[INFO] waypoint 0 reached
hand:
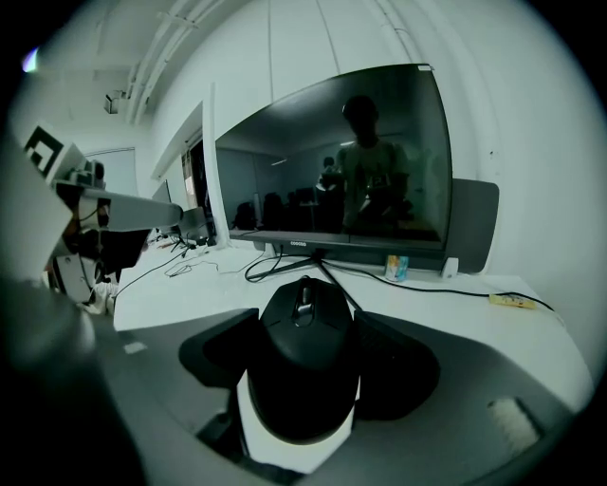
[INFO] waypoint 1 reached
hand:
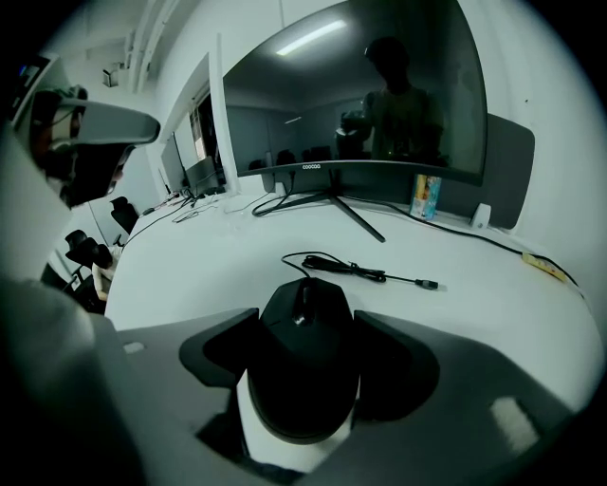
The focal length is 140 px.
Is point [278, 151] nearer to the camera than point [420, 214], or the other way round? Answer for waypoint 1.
point [420, 214]
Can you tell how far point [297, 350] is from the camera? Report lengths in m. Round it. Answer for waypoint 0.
0.07 m
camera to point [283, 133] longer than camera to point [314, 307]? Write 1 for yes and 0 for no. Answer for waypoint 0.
1
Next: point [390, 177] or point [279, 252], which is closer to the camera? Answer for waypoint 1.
point [279, 252]
